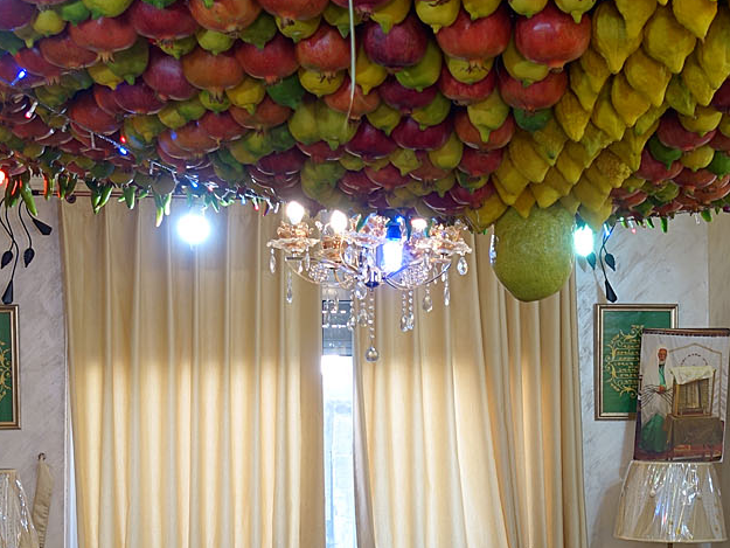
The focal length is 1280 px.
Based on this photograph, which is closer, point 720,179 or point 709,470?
point 720,179

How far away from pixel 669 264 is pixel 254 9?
463cm

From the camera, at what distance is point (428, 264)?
15.4 feet

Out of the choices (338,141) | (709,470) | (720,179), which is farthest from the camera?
(709,470)

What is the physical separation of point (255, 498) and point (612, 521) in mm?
1583

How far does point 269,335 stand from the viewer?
5.49 m

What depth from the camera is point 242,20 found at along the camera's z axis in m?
1.34

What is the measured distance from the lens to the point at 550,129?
1.62 meters

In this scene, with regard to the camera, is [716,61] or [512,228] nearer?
[716,61]

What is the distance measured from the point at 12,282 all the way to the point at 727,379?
3.05 meters

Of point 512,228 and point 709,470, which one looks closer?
point 512,228

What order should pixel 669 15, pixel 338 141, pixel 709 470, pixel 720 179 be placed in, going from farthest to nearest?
pixel 709 470 → pixel 720 179 → pixel 338 141 → pixel 669 15

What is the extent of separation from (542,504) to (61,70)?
4281 mm

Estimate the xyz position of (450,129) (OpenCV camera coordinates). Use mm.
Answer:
(111, -184, 1656)

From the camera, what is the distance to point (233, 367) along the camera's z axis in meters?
5.46

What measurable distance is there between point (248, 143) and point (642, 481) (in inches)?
148

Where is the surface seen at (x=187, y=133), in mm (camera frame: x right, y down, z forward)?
(-231, -181, 1710)

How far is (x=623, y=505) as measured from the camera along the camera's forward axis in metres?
5.21

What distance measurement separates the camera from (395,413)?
552 cm

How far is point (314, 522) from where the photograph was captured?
5.39 metres

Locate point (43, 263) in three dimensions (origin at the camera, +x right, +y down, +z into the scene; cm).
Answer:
(-134, -4, 547)

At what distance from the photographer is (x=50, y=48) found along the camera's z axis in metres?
1.45

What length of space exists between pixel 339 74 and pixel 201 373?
407 centimetres
